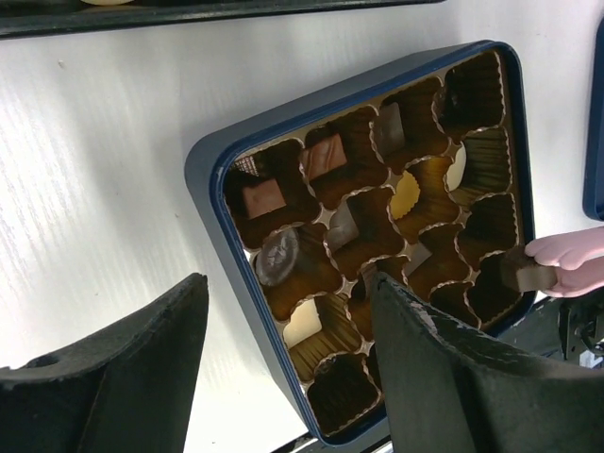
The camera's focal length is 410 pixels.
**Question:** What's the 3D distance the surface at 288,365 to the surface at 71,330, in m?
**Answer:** Roughly 0.113 m.

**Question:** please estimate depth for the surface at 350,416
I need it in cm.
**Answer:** Roughly 24.5 cm.

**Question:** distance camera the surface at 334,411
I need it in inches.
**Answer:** Roughly 9.7 in.

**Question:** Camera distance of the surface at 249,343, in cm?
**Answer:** Roughly 25.7 cm.

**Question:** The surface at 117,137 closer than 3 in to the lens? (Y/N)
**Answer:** N.

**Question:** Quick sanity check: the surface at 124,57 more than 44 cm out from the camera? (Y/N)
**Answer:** N.

